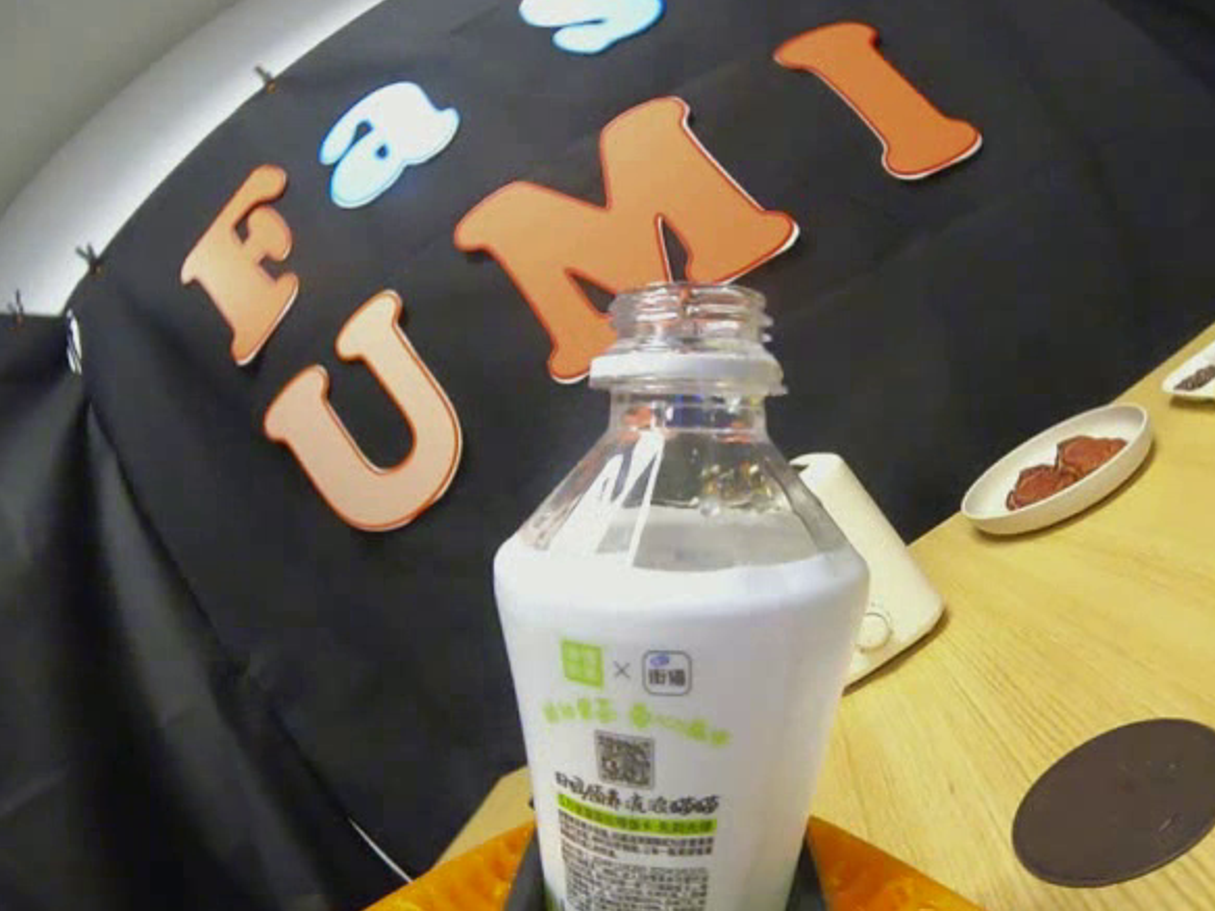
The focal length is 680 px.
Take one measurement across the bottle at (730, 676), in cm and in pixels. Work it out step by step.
Real span: about 5.0 cm
Edges: (518, 706), (848, 661)
Apparent span = sqrt((848 - 518)^2 + (706 - 661)^2) = 333 px
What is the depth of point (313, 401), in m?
0.820
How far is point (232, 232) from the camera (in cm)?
82.8
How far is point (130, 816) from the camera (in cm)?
56.6
